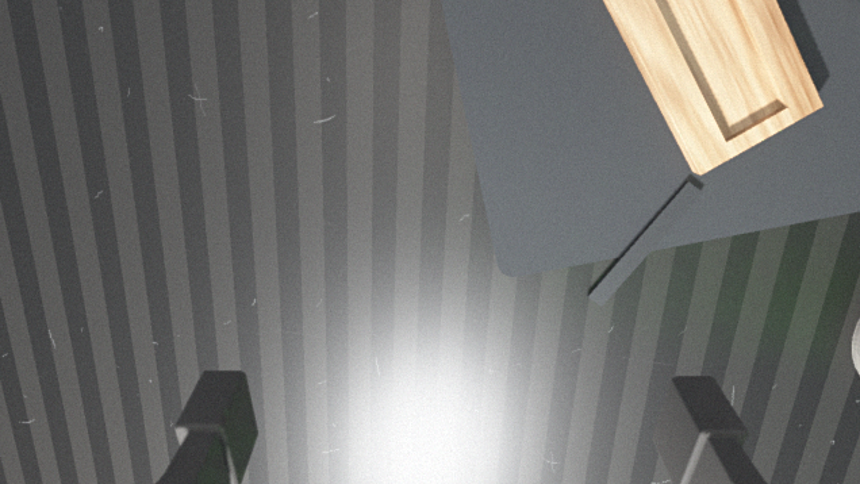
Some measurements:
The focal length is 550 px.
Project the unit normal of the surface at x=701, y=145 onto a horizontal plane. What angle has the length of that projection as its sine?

0 degrees

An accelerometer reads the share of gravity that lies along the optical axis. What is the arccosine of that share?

17 degrees

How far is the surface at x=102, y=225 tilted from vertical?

90 degrees

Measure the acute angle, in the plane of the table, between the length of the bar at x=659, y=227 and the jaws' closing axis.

57 degrees

